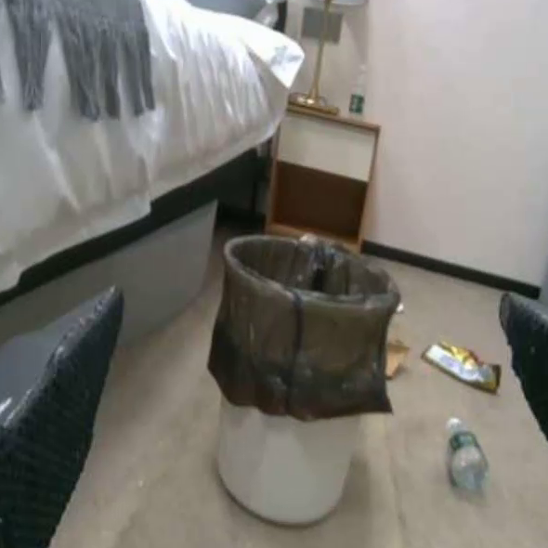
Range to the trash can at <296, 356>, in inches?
Roughly 20.7 inches from the viewpoint.
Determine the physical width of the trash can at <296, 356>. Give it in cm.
Looks like 22.1 centimetres.
